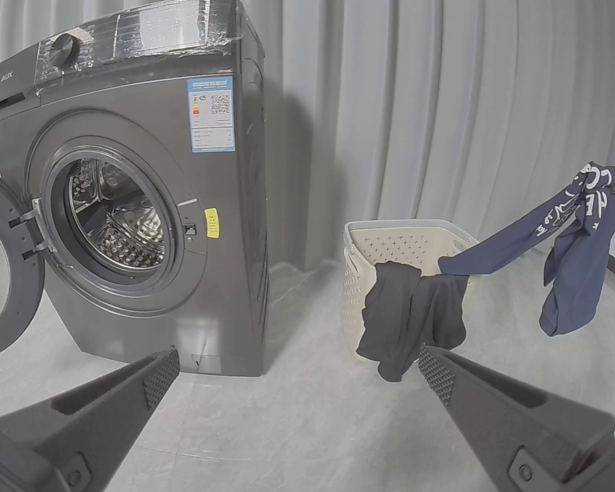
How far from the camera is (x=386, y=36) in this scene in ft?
2.179

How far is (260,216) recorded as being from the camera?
2.037 feet

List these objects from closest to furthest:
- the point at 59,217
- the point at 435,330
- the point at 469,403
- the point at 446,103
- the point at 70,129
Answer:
the point at 469,403
the point at 70,129
the point at 59,217
the point at 435,330
the point at 446,103

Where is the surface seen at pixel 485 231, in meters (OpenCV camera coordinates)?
(0.956, -0.062, 1.210)

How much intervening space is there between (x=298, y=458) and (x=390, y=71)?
1169mm

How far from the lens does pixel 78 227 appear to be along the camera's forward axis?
0.479 m

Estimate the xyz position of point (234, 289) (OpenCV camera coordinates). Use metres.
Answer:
(-0.143, 0.086, 0.488)

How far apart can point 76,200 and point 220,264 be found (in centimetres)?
56.2

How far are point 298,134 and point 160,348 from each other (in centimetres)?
80.0

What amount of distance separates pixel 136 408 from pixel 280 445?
61.0cm

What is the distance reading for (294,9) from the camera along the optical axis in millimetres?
642

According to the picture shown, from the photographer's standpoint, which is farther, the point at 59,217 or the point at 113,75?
the point at 59,217

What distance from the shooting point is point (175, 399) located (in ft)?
1.904

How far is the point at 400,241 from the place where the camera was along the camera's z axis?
0.803m

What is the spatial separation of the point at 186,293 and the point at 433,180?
1.021m

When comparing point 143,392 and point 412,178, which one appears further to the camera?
point 412,178

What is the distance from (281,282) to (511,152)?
48.69 inches

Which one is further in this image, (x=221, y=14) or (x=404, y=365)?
(x=404, y=365)

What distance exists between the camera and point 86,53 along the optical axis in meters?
0.244

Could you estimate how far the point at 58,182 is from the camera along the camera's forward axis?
1.221ft

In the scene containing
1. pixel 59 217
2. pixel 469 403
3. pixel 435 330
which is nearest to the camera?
pixel 469 403

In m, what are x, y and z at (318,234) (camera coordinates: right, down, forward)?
(0.044, -0.047, 1.050)

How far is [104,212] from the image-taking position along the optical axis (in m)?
0.666
